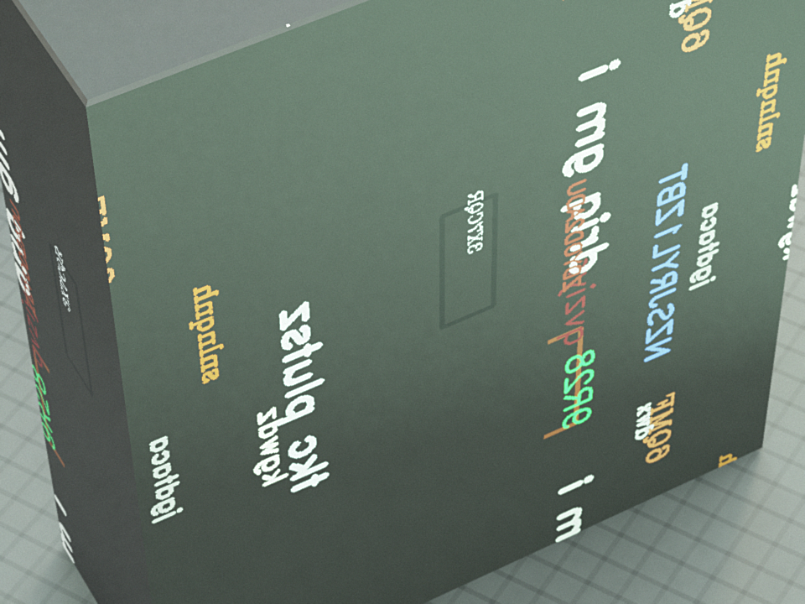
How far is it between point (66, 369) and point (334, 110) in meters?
0.10

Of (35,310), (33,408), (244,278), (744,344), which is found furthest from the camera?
(33,408)

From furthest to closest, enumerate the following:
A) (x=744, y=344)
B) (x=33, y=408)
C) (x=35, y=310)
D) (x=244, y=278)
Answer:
(x=33, y=408), (x=744, y=344), (x=35, y=310), (x=244, y=278)

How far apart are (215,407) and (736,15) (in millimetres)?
136

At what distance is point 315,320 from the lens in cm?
57.5

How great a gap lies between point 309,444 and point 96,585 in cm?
8.8

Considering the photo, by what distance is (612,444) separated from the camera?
0.66 m

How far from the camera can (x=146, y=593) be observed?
0.61 m

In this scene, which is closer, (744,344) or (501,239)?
(501,239)

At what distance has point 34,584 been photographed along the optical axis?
0.68m

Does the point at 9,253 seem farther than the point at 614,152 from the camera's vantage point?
Yes

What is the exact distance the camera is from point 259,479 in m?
0.60

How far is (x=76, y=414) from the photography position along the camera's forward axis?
1.998 feet

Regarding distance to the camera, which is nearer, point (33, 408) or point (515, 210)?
point (515, 210)

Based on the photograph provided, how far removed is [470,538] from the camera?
66.0cm

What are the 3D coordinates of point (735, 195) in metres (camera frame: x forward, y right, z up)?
(0.621, 0.075, 0.024)

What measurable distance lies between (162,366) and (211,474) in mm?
41

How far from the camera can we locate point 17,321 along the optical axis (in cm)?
73.3

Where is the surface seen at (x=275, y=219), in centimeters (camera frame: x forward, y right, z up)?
(54.7, -2.5, 1.6)

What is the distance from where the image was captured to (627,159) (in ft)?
1.94

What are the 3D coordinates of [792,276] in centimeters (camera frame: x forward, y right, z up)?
(74.1, 10.4, 0.7)

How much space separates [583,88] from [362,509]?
11.9cm

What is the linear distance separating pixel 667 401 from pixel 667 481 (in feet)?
0.11
